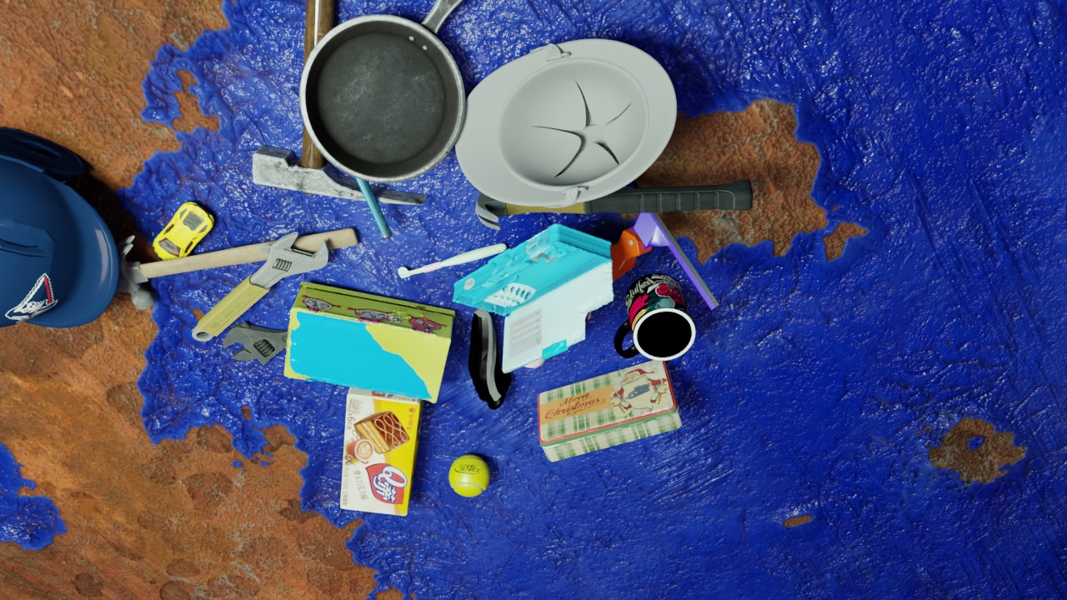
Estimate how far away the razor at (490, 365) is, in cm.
111.3
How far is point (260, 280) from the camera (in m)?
1.05
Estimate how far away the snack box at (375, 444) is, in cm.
118.8
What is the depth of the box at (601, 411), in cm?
111.8
